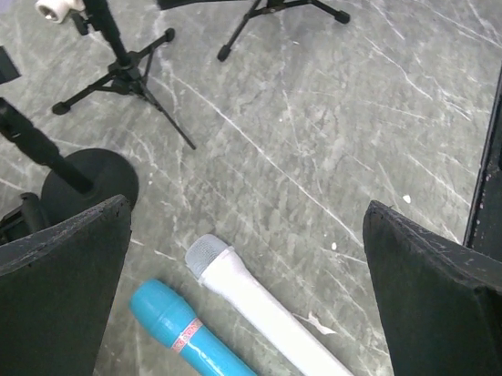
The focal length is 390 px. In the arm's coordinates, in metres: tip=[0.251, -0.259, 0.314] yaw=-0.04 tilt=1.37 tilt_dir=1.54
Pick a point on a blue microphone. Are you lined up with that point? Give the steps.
Blue microphone: at (166, 316)
Where the gripper would land if lowered vertically: (260, 302)
Offset right in the image: about -0.088 m
Offset up in the image: about -0.015 m
Image right, in the arm's axes = (cos(yaw), sin(yaw)) = (cos(-0.04), sin(-0.04)) = (0.999, -0.040)
Image up, in the arm's axes = (-sin(yaw), cos(yaw)) = (0.040, 0.999)
Move = offset right * image right + offset up * image up = -0.088 * (0.999, -0.040) + (-0.015) * (0.040, 0.999) = (-0.089, -0.011) m
Target = tip + move = (0.251, -0.259) + (-0.089, -0.011) = (0.162, -0.270) m
Distance to move = sqrt((-0.089)^2 + (-0.011)^2) = 0.090 m
Lined up (within 0.02 m)? 0.090 >= 0.02, so no
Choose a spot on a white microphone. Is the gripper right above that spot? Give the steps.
White microphone: at (214, 262)
Where the gripper would land if lowered vertically: (260, 302)
Offset right in the image: about -0.045 m
Offset up in the image: about 0.035 m
Image right, in the arm's axes = (cos(yaw), sin(yaw)) = (cos(-0.04), sin(-0.04)) = (0.999, -0.040)
Image up, in the arm's axes = (-sin(yaw), cos(yaw)) = (0.040, 0.999)
Move = offset right * image right + offset up * image up = -0.045 * (0.999, -0.040) + 0.035 * (0.040, 0.999) = (-0.044, 0.037) m
Target = tip + move = (0.251, -0.259) + (-0.044, 0.037) = (0.207, -0.222) m
Distance to move = sqrt((-0.044)^2 + 0.037^2) = 0.057 m
Lined up (within 0.02 m)? 0.057 >= 0.02, so no
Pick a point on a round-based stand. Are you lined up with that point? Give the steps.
Round-based stand: at (107, 168)
Where the gripper would land if lowered vertically: (260, 302)
Offset right in the image: about -0.184 m
Offset up in the image: about 0.149 m
Image right, in the arm's axes = (cos(yaw), sin(yaw)) = (cos(-0.04), sin(-0.04)) = (0.999, -0.040)
Image up, in the arm's axes = (-sin(yaw), cos(yaw)) = (0.040, 0.999)
Move = offset right * image right + offset up * image up = -0.184 * (0.999, -0.040) + 0.149 * (0.040, 0.999) = (-0.178, 0.156) m
Target = tip + move = (0.251, -0.259) + (-0.178, 0.156) = (0.073, -0.103) m
Distance to move = sqrt((-0.178)^2 + 0.156^2) = 0.237 m
Lined up (within 0.02 m)? 0.237 >= 0.02, so no
